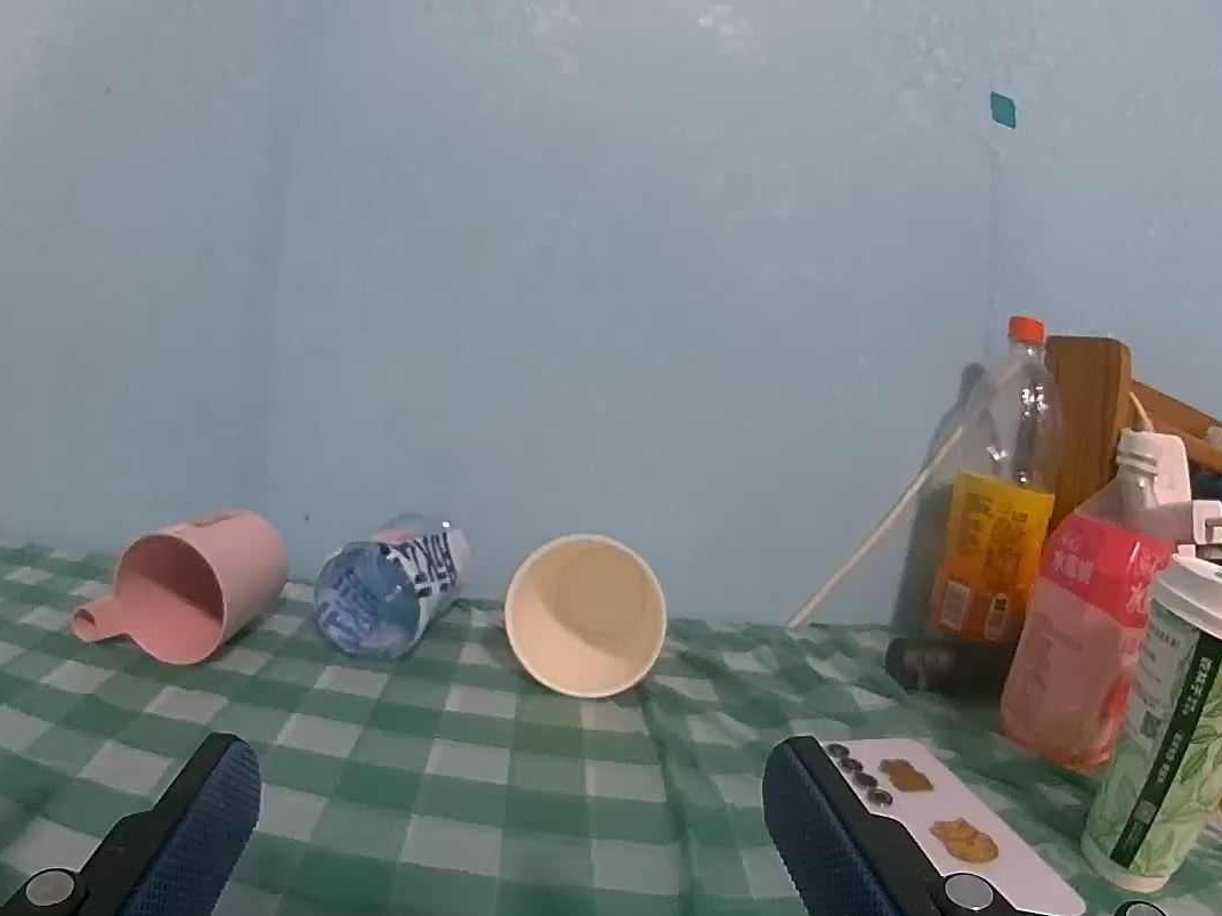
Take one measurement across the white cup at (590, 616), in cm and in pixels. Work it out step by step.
Real span: about 9.0 cm
Edge pixels: (506, 616), (666, 616)
Apparent span = 666 - 506 = 160 px
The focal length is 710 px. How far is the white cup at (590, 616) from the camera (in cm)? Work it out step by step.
Distance = focal length * real span / apparent span = 710 * 9.0 / 160 = 39.9 cm
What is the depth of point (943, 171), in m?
0.43
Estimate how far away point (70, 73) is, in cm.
40.8
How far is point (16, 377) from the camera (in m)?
0.48
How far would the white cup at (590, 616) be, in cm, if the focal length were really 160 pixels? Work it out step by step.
Distance = focal length * real span / apparent span = 160 * 9.0 / 160 = 9.0 cm
